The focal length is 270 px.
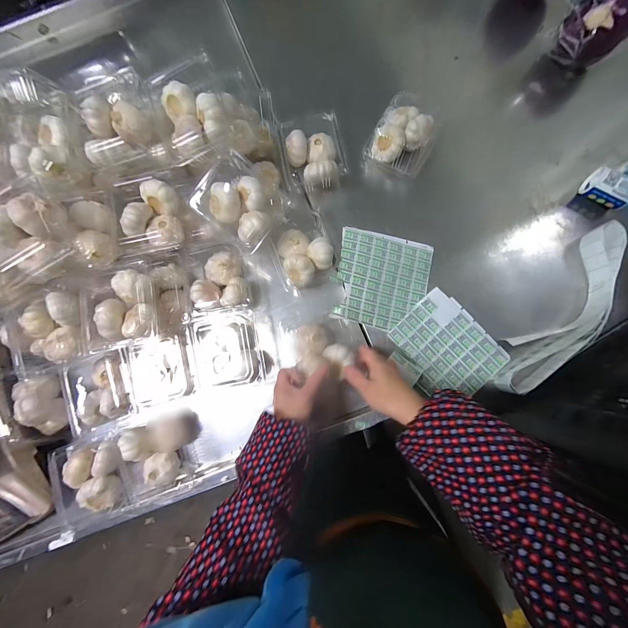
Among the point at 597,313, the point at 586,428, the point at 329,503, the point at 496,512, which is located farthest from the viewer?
the point at 329,503

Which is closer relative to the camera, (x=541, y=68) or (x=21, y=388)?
(x=21, y=388)

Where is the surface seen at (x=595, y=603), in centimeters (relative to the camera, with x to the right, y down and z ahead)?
(19.0, 19.6, 18.2)

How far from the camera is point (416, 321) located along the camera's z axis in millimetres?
474

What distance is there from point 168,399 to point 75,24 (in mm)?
927

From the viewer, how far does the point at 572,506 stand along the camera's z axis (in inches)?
8.49

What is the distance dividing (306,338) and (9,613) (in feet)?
6.315

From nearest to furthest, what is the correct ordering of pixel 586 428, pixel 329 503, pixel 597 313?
pixel 586 428, pixel 597 313, pixel 329 503

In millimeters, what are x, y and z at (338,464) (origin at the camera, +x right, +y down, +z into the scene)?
(52, 323, 578)

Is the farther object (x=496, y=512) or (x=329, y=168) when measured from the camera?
(x=329, y=168)

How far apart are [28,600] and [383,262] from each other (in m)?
1.973

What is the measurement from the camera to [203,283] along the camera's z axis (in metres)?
0.475

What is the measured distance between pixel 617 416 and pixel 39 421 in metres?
0.800

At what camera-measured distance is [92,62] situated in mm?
718

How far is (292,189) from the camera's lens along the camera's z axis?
19.69 inches

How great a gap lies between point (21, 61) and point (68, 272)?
61.7cm

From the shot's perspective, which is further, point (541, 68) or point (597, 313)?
point (541, 68)

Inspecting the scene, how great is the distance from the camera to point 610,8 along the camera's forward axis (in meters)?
0.448

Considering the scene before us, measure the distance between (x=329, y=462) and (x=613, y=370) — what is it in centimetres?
49.4

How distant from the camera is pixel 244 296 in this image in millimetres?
468

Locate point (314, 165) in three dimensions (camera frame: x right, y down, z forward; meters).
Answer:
(0.001, -0.261, 0.473)

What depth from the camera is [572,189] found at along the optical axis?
1.654ft

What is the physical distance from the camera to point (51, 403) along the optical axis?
1.517ft
